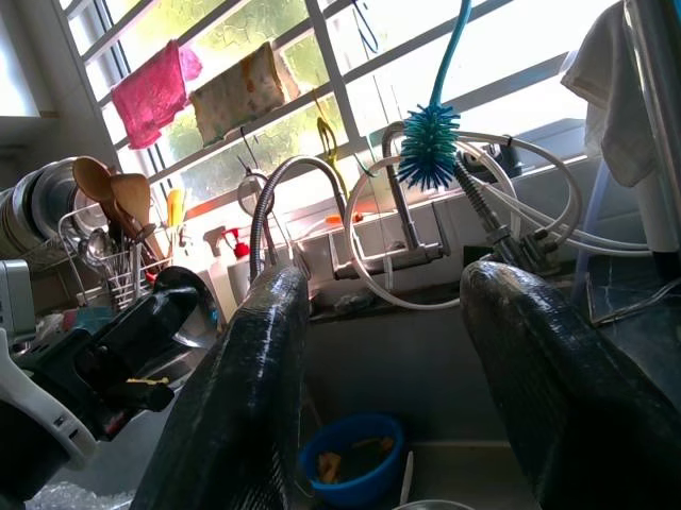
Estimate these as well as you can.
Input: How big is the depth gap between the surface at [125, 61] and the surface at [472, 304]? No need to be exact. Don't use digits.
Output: eight hundred seventy-three millimetres
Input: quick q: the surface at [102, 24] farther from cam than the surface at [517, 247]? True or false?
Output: true
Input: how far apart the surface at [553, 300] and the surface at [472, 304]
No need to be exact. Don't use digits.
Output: twenty-four millimetres
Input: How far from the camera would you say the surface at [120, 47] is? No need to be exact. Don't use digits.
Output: nine hundred sixty-seven millimetres
